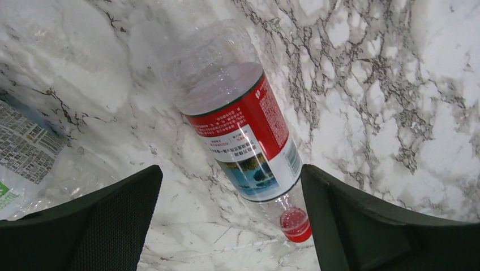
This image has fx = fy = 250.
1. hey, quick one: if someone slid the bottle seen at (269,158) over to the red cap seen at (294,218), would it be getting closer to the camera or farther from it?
Farther
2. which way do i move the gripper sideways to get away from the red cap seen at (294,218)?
Left
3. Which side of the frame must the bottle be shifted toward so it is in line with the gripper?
Left
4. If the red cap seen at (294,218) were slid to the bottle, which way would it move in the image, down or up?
Up
